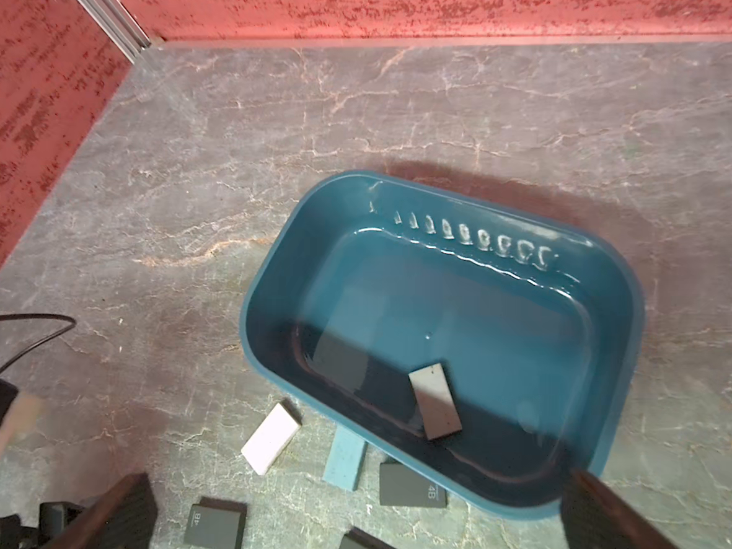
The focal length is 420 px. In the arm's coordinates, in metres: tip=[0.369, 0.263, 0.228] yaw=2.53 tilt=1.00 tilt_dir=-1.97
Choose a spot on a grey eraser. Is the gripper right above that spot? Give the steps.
Grey eraser: pixel (406, 489)
Spot straight below the gripper: (459, 508)
Error right in the picture ≈ -0.033 m
Error up in the picture ≈ 0.010 m
Picture right, in the arm's axes = (cos(yaw), sin(yaw)) = (cos(2.53), sin(2.53)) = (-0.819, 0.574)
Picture up, in the arm's axes = (-sin(yaw), cos(yaw)) = (-0.574, -0.819)
Move = error right * picture right + error up * picture up = -0.033 * (-0.819, 0.574) + 0.010 * (-0.574, -0.819) = (0.021, -0.027) m
New position = tip + move = (0.369, 0.263) + (0.021, -0.027) = (0.390, 0.236) m
Distance to move = sqrt(0.021^2 + (-0.027)^2) = 0.034 m
Lined up (within 0.02 m)? 0.034 >= 0.02, so no
